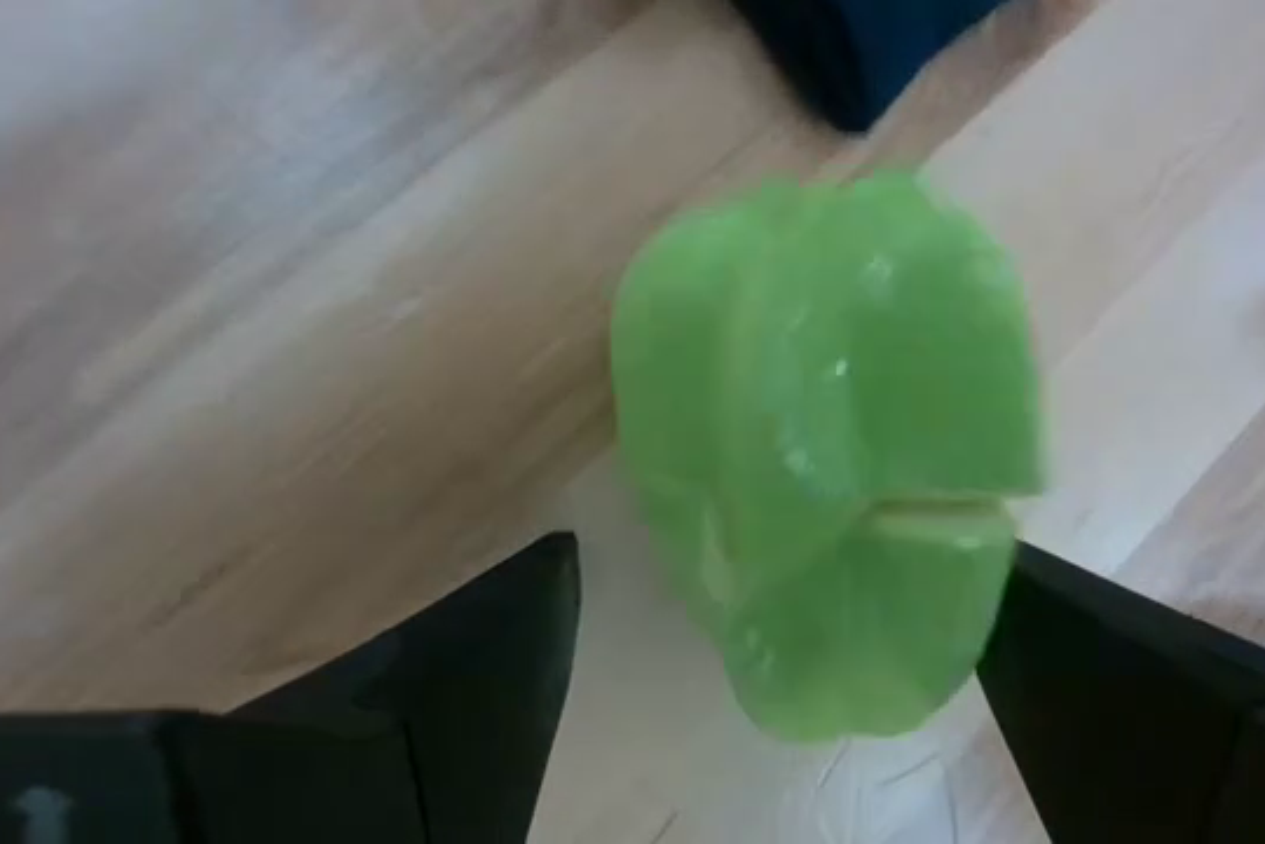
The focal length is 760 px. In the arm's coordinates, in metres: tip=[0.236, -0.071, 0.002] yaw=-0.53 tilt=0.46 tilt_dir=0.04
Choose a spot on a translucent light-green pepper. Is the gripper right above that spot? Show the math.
Translucent light-green pepper: at (839, 446)
Where the gripper would land: (727, 542)
Error right in the picture ≈ -0.001 m
Error up in the picture ≈ 0.019 m
Picture right, in the arm's axes = (cos(yaw), sin(yaw)) = (cos(-0.53), sin(-0.53)) = (0.863, -0.506)
Picture up, in the arm's axes = (-sin(yaw), cos(yaw)) = (0.506, 0.863)
Move = error right × picture right + error up × picture up = -0.001 × (0.863, -0.506) + 0.019 × (0.506, 0.863) = (0.009, 0.017) m
Target = tip + move = (0.236, -0.071) + (0.009, 0.017) = (0.245, -0.054) m
Length of the move = √(0.009² + 0.017²) = 0.019 m
Lined up (within 0.02 m)? 0.019 < 0.02, so yes
